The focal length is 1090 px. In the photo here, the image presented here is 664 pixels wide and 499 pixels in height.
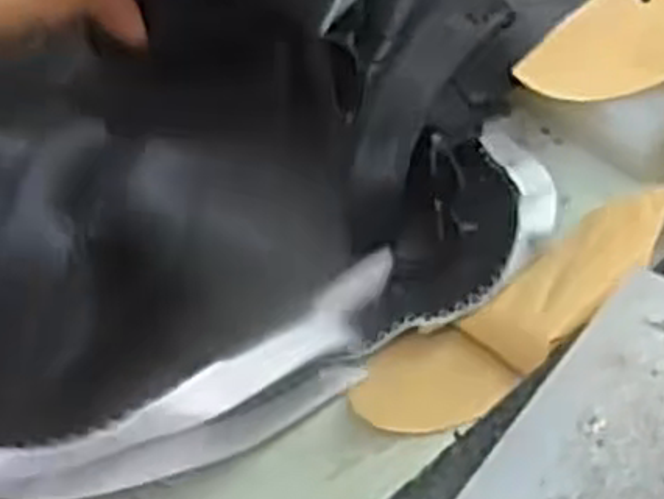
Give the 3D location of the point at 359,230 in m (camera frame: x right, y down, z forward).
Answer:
(0.011, -0.008, 0.448)

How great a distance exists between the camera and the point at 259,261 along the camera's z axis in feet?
1.445

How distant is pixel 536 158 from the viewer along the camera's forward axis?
0.510m

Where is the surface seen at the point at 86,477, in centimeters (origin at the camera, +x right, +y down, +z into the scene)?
(-8.8, 8.2, 38.2)

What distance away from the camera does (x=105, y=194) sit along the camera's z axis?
438 millimetres

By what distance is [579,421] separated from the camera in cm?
36.3

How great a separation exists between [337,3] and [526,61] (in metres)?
0.101

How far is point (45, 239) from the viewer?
42.5 centimetres

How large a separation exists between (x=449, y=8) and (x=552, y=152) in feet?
0.274

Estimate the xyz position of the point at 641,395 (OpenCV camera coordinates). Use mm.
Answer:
(104, 49, 368)

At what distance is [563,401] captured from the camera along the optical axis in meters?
0.369

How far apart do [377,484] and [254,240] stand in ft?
0.361

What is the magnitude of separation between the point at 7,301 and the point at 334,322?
0.416 feet

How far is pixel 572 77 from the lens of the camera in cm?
50.3

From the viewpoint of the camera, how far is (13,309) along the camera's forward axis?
0.416 metres

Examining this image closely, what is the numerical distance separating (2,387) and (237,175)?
0.420 ft

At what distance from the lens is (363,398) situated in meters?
0.429

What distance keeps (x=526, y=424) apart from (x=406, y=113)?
146 mm
